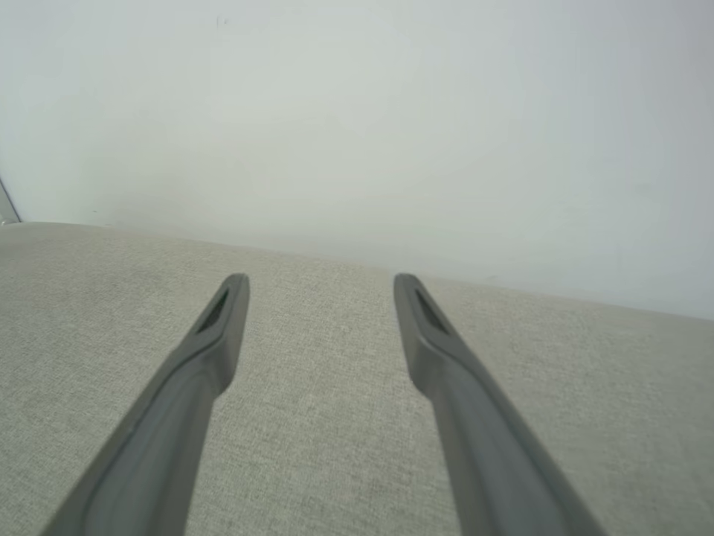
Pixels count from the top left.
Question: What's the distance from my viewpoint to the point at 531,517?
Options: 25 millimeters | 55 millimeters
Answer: 55 millimeters

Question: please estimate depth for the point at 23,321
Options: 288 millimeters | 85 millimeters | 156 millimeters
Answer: 288 millimeters

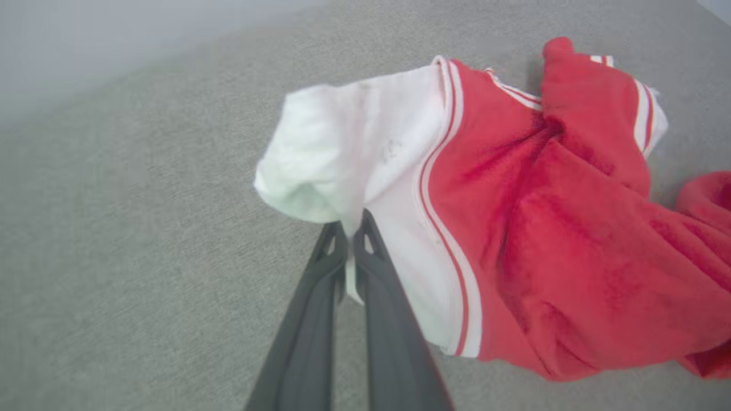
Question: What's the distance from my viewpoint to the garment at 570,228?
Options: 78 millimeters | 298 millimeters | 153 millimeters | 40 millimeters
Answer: 153 millimeters

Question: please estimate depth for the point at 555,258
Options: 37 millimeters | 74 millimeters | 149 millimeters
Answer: 149 millimeters

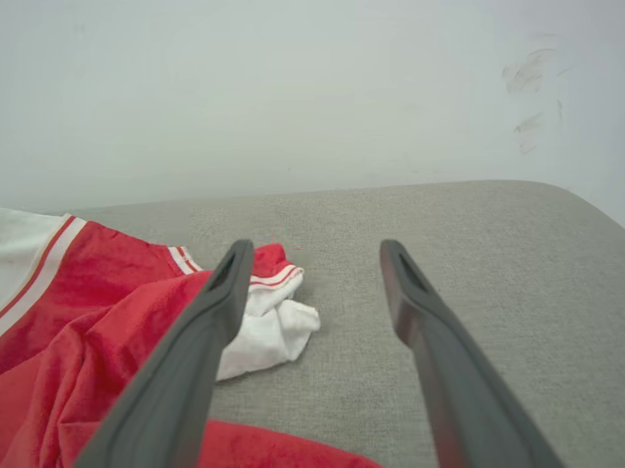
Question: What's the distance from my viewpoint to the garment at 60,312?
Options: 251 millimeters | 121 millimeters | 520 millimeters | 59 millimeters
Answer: 251 millimeters

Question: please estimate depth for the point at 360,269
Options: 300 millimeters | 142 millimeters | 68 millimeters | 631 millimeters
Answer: 300 millimeters

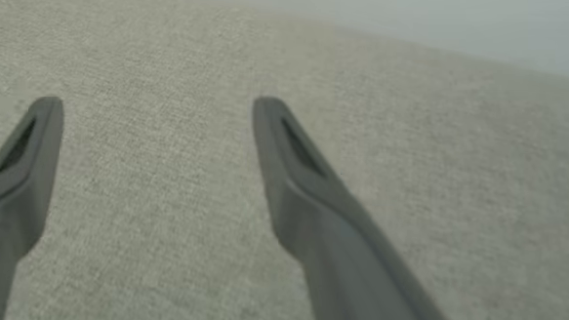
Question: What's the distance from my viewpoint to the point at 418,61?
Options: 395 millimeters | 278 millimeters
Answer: 278 millimeters

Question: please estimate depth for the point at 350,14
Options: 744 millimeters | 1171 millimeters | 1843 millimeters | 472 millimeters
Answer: 472 millimeters

